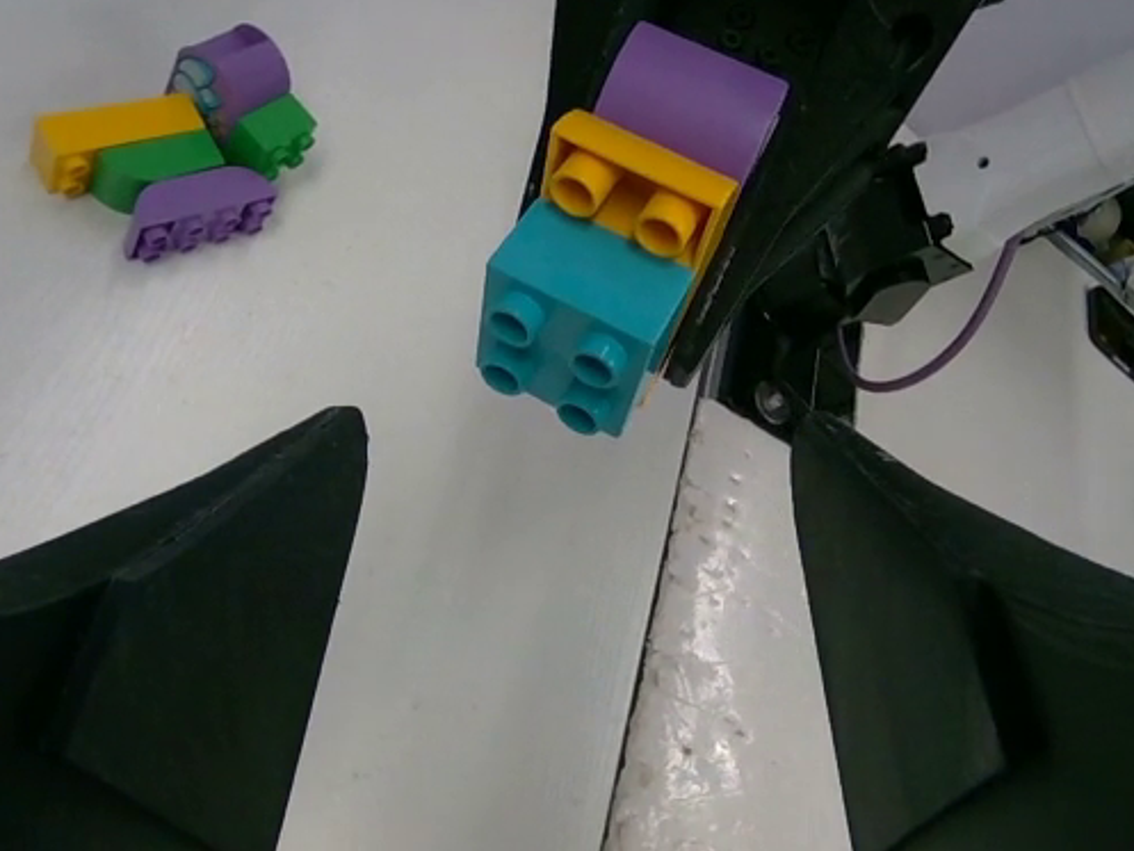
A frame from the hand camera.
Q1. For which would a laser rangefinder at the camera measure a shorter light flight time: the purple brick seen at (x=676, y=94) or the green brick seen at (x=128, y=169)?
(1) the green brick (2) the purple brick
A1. 2

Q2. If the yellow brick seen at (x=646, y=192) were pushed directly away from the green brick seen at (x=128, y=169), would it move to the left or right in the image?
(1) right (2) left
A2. 1

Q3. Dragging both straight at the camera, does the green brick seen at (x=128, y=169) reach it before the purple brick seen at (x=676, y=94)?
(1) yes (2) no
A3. 2

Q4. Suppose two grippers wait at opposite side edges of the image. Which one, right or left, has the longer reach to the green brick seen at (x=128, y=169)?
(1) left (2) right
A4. 2

